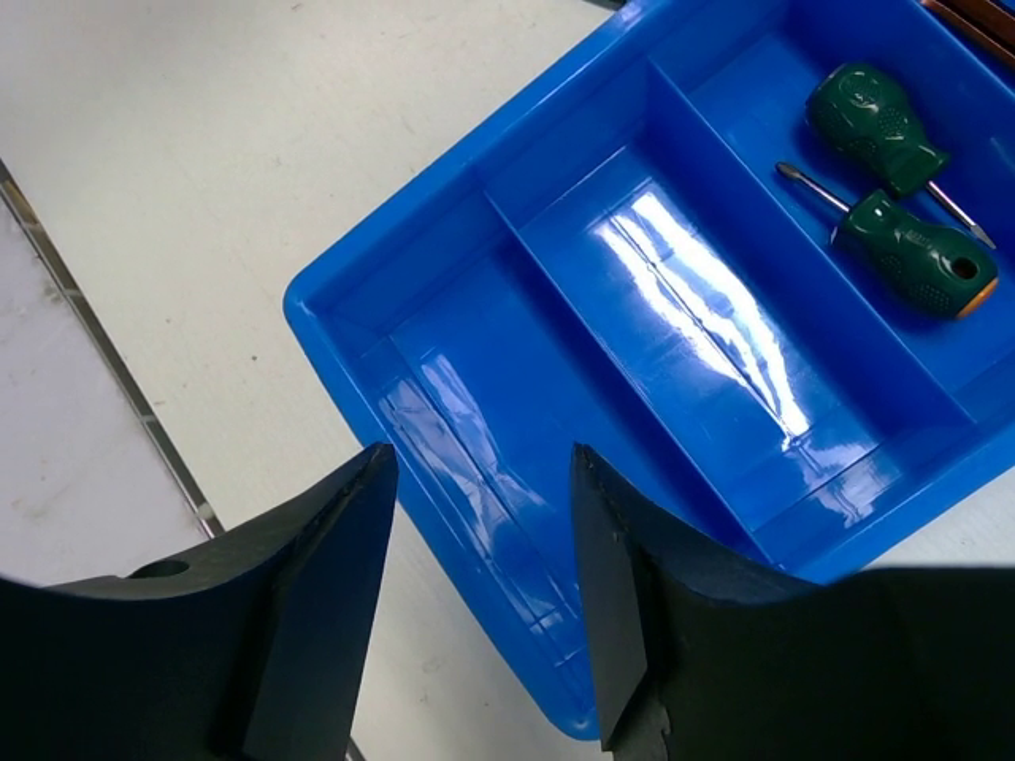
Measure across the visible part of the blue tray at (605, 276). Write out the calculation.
Real span ≈ 19.7 cm
Edges: (554, 69), (878, 554)
Span in pixels = sqrt((878 - 554)^2 + (554 - 69)^2) = 583 px
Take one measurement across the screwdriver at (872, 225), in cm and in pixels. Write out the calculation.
Real span ≈ 9.9 cm
Edges: (779, 163), (984, 300)
Span in pixels = sqrt((984 - 779)^2 + (300 - 163)^2) = 247 px
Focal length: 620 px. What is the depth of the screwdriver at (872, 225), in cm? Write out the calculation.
Depth = focal length * real span / span in pixels = 620 * 9.9 / 247 = 24.9 cm
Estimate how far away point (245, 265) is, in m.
0.338
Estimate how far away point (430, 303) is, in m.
0.310
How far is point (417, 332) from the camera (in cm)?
31.0
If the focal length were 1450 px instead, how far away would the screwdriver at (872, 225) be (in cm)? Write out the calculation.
Depth = focal length * real span / span in pixels = 1450 * 9.9 / 247 = 58.1 cm
